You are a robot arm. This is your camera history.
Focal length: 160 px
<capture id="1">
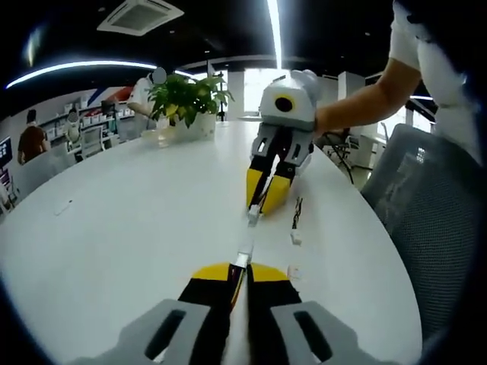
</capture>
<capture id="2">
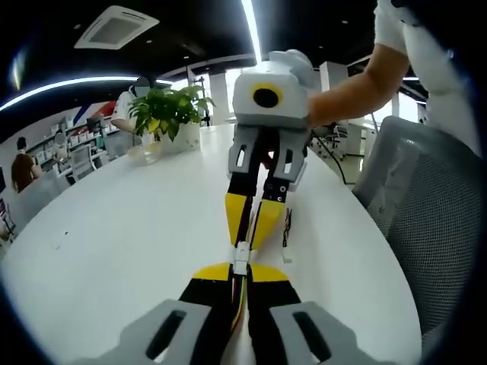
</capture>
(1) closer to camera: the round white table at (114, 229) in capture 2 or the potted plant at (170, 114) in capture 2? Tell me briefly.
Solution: The round white table.
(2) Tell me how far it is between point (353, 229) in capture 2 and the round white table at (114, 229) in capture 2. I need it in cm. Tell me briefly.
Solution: I get 38.0 centimeters.
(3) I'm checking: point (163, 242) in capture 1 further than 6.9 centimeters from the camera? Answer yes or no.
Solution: yes
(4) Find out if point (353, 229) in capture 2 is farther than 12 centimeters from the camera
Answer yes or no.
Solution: yes
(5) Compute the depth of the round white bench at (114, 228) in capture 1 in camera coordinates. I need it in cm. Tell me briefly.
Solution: Approximately 16.1 centimeters.
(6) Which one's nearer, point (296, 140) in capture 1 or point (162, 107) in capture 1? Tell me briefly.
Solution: Point (296, 140) in capture 1.
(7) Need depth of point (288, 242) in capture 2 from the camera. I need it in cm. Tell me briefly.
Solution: 17.7 centimeters or so.
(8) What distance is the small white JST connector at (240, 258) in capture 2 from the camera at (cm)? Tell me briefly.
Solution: Looks like 12.7 centimeters.
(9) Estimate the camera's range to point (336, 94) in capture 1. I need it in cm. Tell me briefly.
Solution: 413.1 centimeters.
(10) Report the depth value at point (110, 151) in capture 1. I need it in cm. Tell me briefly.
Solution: Point (110, 151) in capture 1 sits about 65.9 centimeters away.
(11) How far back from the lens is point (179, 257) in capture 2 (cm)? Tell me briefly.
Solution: Maybe 16.6 centimeters.
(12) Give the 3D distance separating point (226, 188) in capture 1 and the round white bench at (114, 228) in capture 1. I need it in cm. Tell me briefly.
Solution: They're about 18.8 centimeters apart.
